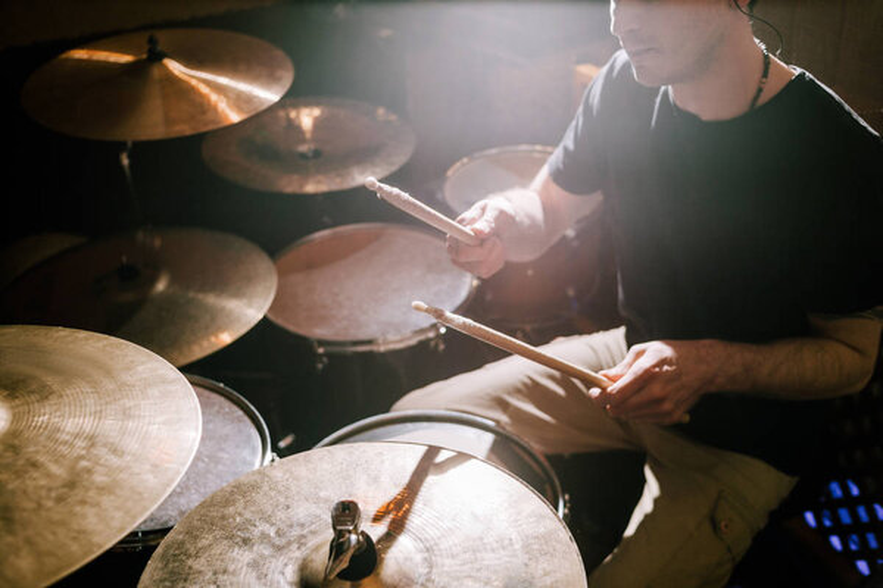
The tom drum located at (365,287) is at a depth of 1.78 m.
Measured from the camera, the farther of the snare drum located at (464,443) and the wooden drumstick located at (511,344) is the snare drum.
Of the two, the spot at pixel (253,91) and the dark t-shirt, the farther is the spot at pixel (253,91).
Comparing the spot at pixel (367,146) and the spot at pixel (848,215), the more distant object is the spot at pixel (367,146).
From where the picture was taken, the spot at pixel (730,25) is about 1.25 m away.
